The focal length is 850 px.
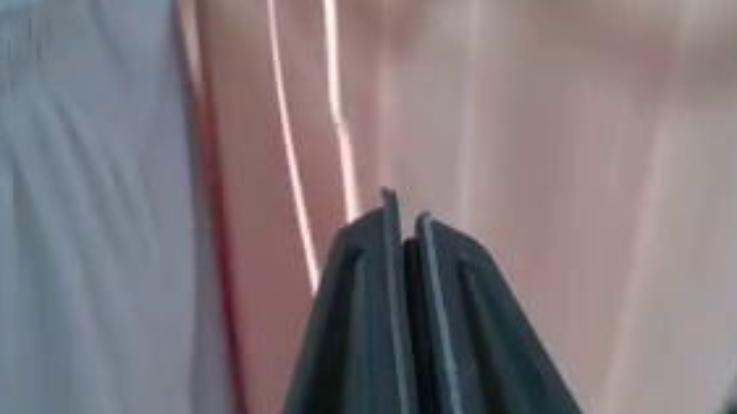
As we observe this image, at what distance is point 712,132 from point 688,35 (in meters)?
0.06

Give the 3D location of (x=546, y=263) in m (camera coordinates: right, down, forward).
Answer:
(0.115, 0.038, 0.546)

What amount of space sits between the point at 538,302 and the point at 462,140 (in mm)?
121

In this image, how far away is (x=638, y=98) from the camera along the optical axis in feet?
1.57

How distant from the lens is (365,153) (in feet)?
1.83

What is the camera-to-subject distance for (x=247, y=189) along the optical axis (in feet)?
2.00

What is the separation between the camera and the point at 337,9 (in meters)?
0.52

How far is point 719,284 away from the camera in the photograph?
1.663ft

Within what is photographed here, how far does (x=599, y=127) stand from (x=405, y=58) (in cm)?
12.0

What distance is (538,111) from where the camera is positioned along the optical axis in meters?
0.51

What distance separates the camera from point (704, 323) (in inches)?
20.55

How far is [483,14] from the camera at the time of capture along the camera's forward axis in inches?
19.34

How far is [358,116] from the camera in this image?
0.55 meters

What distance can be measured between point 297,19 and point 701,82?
0.23 metres

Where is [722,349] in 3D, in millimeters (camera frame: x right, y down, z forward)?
(220, 90, 525)

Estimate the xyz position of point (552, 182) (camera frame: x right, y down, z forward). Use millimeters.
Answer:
(112, -13, 521)
